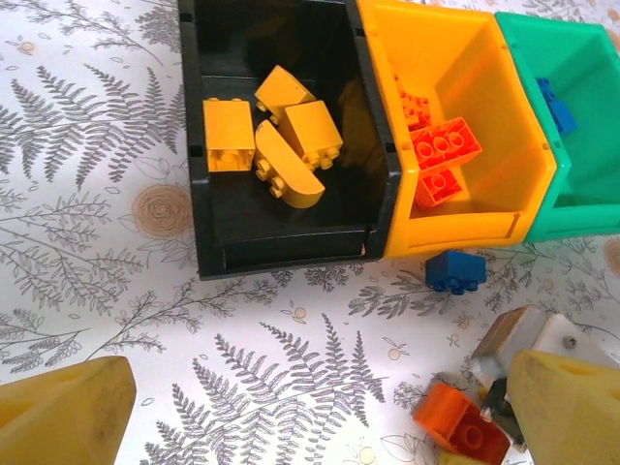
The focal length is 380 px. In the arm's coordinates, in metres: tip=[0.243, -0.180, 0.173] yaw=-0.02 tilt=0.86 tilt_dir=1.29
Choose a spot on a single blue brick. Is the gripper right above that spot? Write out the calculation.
Single blue brick: pixel (455, 270)
Going straight down, the gripper lands at: (247, 377)
Offset right in the picture ≈ 0.139 m
Offset up in the picture ≈ 0.069 m
Picture right, in the arm's axes = (cos(yaw), sin(yaw)) = (cos(-0.02), sin(-0.02)) = (1.000, -0.020)
Picture up, in the arm's axes = (-sin(yaw), cos(yaw)) = (0.020, 1.000)
Move = offset right · picture right + offset up · picture up = 0.139 · (1.000, -0.020) + 0.069 · (0.020, 1.000) = (0.140, 0.066) m
New position = tip + move = (0.243, -0.180) + (0.140, 0.066) = (0.383, -0.114) m
Distance to move = √(0.140² + 0.066²) = 0.155 m
Lined up (within 0.02 m)? 0.155 ≥ 0.02, so no
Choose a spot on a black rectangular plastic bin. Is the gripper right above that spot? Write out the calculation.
Black rectangular plastic bin: pixel (291, 258)
Going straight down, the gripper lands at: (247, 377)
Offset right in the picture ≈ 0.020 m
Offset up in the picture ≈ 0.069 m
Picture right, in the arm's axes = (cos(yaw), sin(yaw)) = (cos(-0.02), sin(-0.02)) = (1.000, -0.020)
Picture up, in the arm's axes = (-sin(yaw), cos(yaw)) = (0.020, 1.000)
Move = offset right · picture right + offset up · picture up = 0.020 · (1.000, -0.020) + 0.069 · (0.020, 1.000) = (0.021, 0.069) m
New position = tip + move = (0.243, -0.180) + (0.021, 0.069) = (0.264, -0.111) m
Distance to move = √(0.021² + 0.069²) = 0.072 m
Lined up (within 0.02 m)? 0.072 ≥ 0.02, so no
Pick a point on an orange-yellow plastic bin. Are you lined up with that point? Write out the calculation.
Orange-yellow plastic bin: pixel (455, 229)
Going straight down, the gripper lands at: (247, 377)
Offset right in the picture ≈ 0.136 m
Offset up in the picture ≈ 0.097 m
Picture right, in the arm's axes = (cos(yaw), sin(yaw)) = (cos(-0.02), sin(-0.02)) = (1.000, -0.020)
Picture up, in the arm's axes = (-sin(yaw), cos(yaw)) = (0.020, 1.000)
Move = offset right · picture right + offset up · picture up = 0.136 · (1.000, -0.020) + 0.097 · (0.020, 1.000) = (0.138, 0.094) m
New position = tip + move = (0.243, -0.180) + (0.138, 0.094) = (0.381, -0.086) m
Distance to move = √(0.138² + 0.094²) = 0.167 m
Lined up (within 0.02 m)? 0.167 ≥ 0.02, so no
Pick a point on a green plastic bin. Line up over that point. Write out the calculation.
Green plastic bin: pixel (574, 219)
Going straight down, the gripper lands at: (247, 377)
Offset right in the picture ≈ 0.247 m
Offset up in the picture ≈ 0.114 m
Picture right, in the arm's axes = (cos(yaw), sin(yaw)) = (cos(-0.02), sin(-0.02)) = (1.000, -0.020)
Picture up, in the arm's axes = (-sin(yaw), cos(yaw)) = (0.020, 1.000)
Move = offset right · picture right + offset up · picture up = 0.247 · (1.000, -0.020) + 0.114 · (0.020, 1.000) = (0.249, 0.109) m
New position = tip + move = (0.243, -0.180) + (0.249, 0.109) = (0.492, -0.071) m
Distance to move = √(0.249² + 0.109²) = 0.272 m
Lined up already (within 0.02 m)? 0.272 ≥ 0.02, so no
